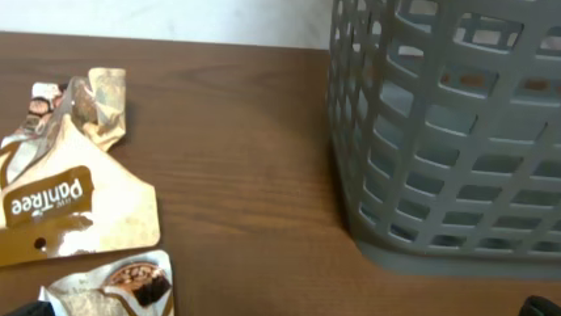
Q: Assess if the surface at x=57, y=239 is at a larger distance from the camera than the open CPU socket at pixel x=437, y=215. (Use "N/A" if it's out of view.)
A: N/A
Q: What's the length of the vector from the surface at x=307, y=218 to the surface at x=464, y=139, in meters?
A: 0.163 m
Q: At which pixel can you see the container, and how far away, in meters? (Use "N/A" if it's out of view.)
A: x=493, y=112, 0.202 m
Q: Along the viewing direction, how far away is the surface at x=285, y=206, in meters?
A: 0.359 m
